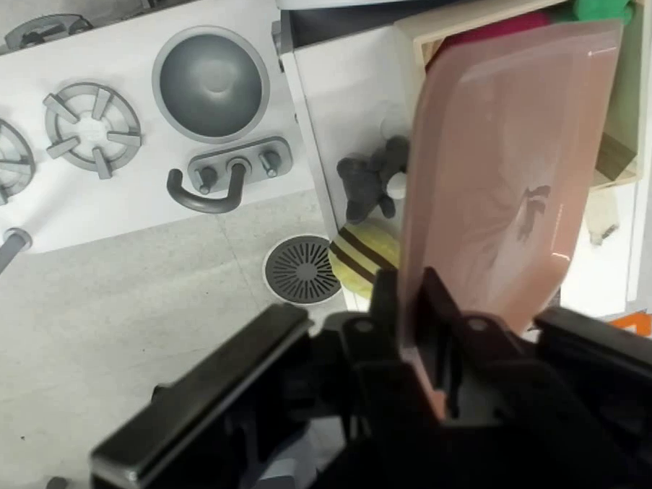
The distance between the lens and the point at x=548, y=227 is 234 mm.
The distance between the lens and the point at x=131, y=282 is 1447 mm.
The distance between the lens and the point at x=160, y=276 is 1441 mm.
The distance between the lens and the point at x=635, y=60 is 313 mm.
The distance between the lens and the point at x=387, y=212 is 384 mm.
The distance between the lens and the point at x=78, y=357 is 1569 mm.
